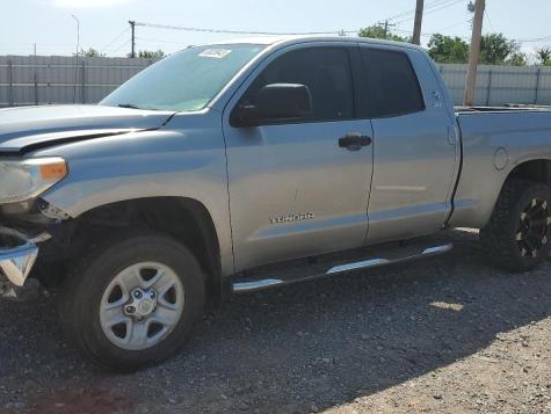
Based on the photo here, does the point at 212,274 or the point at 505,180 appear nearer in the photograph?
the point at 212,274

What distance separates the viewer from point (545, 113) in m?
6.26

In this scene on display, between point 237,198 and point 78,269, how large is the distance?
106 cm

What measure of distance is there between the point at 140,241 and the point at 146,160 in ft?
1.49

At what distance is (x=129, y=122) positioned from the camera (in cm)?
395

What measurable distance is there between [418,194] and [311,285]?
116 centimetres

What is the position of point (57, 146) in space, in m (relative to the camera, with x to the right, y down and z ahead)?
(-1.16, -0.32, 3.60)

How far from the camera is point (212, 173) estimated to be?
13.3 ft

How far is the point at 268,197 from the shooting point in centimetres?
432

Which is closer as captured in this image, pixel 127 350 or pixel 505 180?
pixel 127 350

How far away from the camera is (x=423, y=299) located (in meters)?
5.47

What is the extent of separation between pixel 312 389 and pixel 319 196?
1.31m

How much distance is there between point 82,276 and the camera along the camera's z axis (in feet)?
11.9

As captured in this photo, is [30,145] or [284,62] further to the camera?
[284,62]

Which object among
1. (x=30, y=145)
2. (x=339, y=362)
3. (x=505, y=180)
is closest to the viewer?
(x=30, y=145)

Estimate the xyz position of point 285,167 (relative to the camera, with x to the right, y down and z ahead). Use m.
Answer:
(0.07, -0.25, 4.37)

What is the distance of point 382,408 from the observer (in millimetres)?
3703

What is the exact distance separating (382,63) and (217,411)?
293 centimetres

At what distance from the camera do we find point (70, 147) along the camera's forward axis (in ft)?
11.8

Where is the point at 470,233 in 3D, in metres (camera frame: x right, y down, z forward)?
(2.12, 0.29, 7.51)

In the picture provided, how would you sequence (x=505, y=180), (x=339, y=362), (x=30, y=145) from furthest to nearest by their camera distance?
(x=505, y=180)
(x=339, y=362)
(x=30, y=145)

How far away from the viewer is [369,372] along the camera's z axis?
4140 mm

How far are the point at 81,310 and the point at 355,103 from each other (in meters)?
2.41
